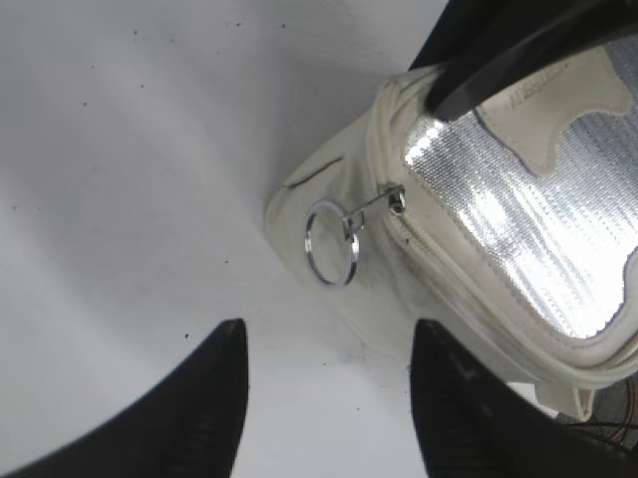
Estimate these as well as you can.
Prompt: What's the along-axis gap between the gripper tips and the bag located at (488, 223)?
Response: 6.5 cm

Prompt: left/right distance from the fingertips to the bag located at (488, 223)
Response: right 5.8 cm

